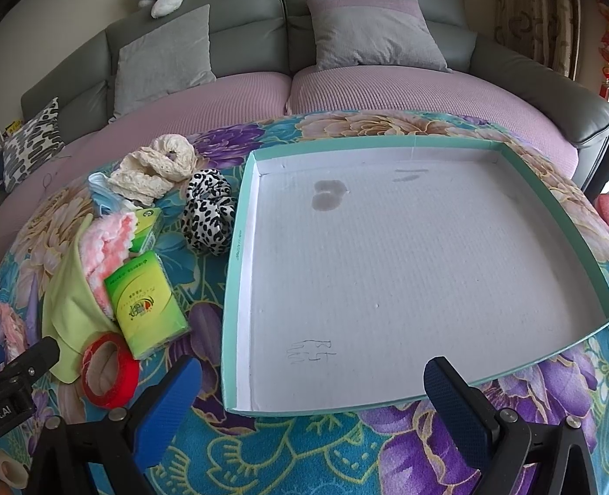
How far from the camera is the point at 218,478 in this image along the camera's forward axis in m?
0.102

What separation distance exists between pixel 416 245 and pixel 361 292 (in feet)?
0.196

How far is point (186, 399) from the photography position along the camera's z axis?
0.085m

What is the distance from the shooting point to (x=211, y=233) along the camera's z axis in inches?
7.20

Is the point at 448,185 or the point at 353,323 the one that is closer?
the point at 353,323

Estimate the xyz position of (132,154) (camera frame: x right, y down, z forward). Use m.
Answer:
(-0.201, -0.117, 0.257)

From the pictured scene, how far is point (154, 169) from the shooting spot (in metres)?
0.264

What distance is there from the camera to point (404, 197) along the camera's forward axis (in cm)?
22.7

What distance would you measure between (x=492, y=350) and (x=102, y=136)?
3.067ft

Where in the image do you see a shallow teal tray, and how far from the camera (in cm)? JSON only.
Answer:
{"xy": [235, 277], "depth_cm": 16.5}

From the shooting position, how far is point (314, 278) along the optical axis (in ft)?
0.605

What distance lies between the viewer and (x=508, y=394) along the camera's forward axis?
0.112 meters

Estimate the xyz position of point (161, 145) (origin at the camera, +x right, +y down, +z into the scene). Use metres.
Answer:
(-0.176, -0.130, 0.282)

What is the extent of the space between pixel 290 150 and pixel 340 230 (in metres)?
0.104

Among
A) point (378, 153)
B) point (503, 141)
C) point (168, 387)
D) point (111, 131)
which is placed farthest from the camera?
point (111, 131)

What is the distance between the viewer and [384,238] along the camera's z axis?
19.9 cm

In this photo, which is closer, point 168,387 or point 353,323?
point 168,387

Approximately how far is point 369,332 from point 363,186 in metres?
0.140
